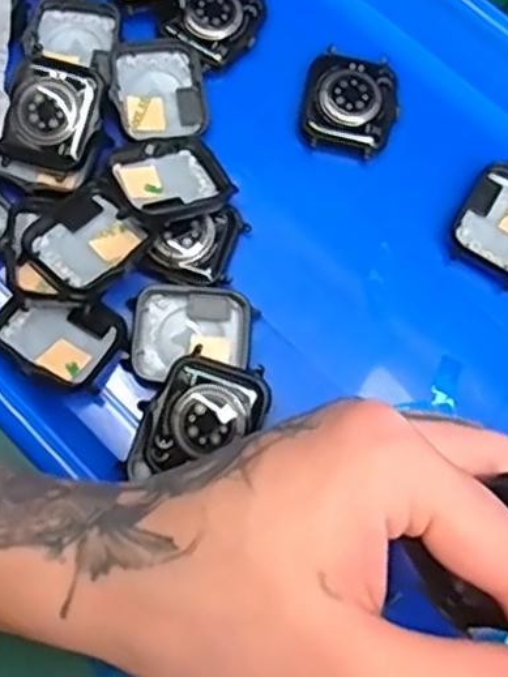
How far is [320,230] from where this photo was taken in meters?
0.323

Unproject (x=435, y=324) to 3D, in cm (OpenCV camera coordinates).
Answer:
(6.9, -0.7, 31.7)

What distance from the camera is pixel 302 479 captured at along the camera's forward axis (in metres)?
0.190

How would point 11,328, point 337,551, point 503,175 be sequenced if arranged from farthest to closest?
1. point 503,175
2. point 11,328
3. point 337,551

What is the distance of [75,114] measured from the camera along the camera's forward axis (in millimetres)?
299

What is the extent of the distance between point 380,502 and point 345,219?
0.525ft

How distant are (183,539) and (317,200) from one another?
0.173 metres

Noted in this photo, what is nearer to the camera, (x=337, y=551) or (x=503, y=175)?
(x=337, y=551)

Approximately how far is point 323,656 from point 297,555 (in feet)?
0.071

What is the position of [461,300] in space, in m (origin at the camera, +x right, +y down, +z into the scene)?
(0.080, -0.016, 0.320)

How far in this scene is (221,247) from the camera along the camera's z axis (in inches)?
12.08

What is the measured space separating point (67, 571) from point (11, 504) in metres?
0.024

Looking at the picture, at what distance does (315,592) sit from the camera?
0.615 feet

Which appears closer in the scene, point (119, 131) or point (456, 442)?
point (456, 442)

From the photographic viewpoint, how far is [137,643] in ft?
0.635

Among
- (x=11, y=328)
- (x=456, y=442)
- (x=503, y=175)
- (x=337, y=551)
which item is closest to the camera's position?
(x=337, y=551)

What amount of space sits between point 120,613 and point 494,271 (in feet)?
0.651

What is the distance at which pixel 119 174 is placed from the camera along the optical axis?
300 millimetres

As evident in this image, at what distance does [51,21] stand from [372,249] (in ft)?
0.538

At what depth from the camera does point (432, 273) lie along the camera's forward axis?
32.1 centimetres

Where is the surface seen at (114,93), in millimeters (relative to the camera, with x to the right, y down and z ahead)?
(-56, -98, 308)

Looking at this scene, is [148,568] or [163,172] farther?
[163,172]

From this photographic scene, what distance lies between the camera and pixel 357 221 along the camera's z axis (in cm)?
32.5
